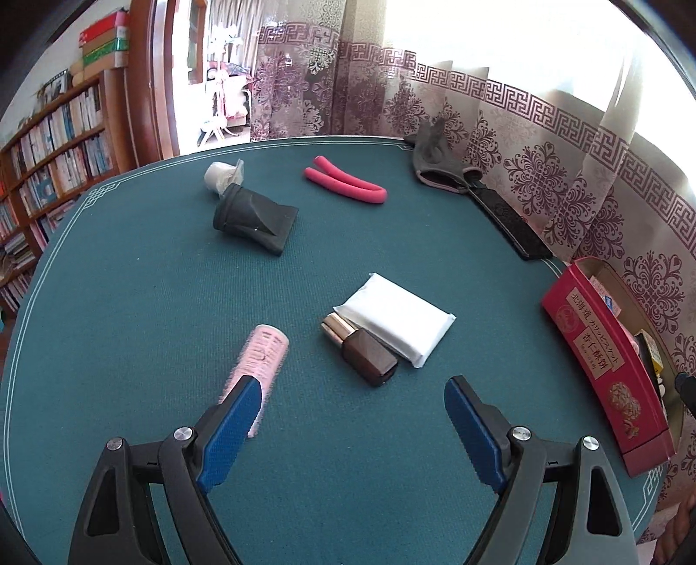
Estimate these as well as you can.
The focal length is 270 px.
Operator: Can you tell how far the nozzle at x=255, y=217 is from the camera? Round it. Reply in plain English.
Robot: It's roughly 9 inches from the lens.
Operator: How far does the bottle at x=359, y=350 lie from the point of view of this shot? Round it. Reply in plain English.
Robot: The depth is 7 inches.
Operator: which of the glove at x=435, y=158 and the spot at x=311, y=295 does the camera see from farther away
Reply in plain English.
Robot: I'd go with the glove at x=435, y=158.
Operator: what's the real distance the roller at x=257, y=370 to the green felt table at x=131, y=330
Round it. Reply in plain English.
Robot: Looks like 5 inches.
